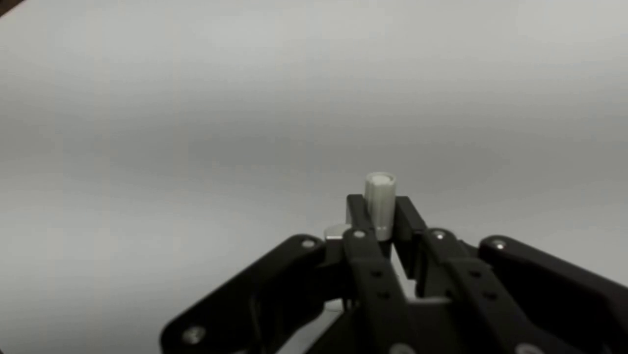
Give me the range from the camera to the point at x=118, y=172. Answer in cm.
Relative to the camera, the point at x=118, y=172 sits at a depth of 47.5 cm.
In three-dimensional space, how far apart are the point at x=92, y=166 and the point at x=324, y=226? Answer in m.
The vector from the point at x=92, y=166 to the point at x=324, y=226 has a length of 0.314 m.
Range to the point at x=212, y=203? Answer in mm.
The point at x=212, y=203 appears at a camera distance of 481 mm.
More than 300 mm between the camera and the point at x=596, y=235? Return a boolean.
True
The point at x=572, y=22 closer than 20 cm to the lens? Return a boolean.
False
